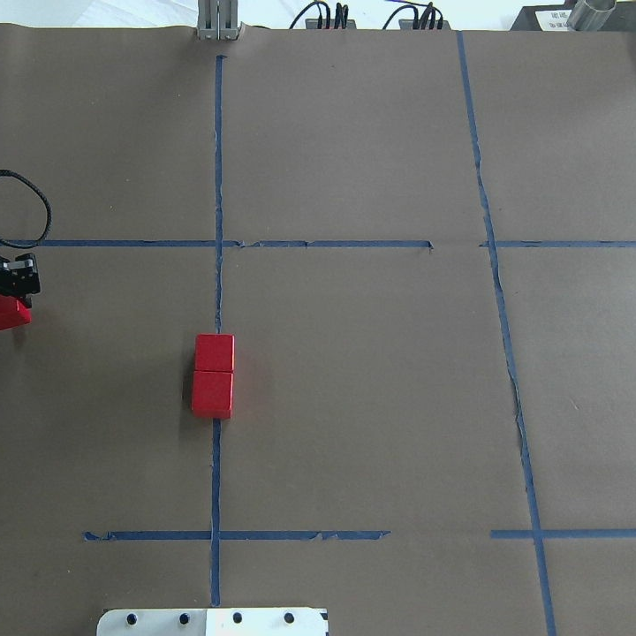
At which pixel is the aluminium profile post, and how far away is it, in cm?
(217, 19), 99.2 cm
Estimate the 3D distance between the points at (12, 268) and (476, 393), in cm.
61.2
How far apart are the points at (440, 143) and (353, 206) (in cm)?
18.3
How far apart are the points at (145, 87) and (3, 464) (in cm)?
61.1
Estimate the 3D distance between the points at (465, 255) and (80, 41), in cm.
70.7
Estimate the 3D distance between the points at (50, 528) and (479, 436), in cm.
55.4
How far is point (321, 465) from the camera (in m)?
0.789
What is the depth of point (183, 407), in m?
0.813
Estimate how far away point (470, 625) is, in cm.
72.3
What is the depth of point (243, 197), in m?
0.929
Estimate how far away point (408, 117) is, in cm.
98.1
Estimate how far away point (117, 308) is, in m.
0.862
